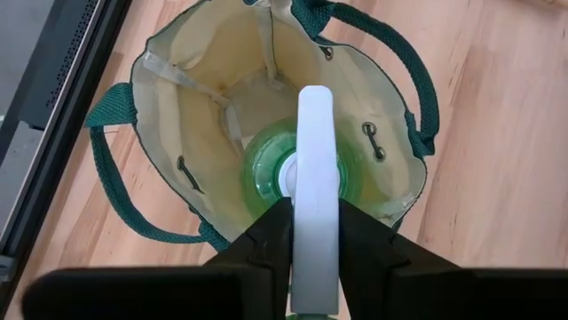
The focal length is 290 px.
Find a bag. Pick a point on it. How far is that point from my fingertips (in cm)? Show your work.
Where the fingertips would meet: pixel (312, 212), depth ≈ 11.0 cm
Bag: pixel (224, 68), depth ≈ 23.1 cm
Forward = object depth − fingertip depth = 23.1 − 11.0 = 12.1 cm
Right of the fingertips ≈ -6.0 cm
Down from the fingertips ≈ -9.5 cm
Distance = √(forward² + right² + down²) = √(12.1² + (-6.0)² + (-9.5)²) = 16.5 cm
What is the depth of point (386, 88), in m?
0.171
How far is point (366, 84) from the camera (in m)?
0.177
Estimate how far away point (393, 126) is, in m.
0.173
